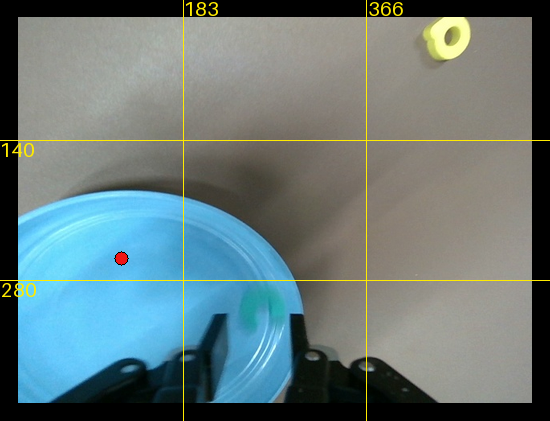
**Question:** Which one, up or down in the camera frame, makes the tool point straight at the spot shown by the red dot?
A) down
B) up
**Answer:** B)

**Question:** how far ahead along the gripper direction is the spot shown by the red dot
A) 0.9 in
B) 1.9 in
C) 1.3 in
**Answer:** A)

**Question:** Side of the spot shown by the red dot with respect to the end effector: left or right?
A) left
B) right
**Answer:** A)

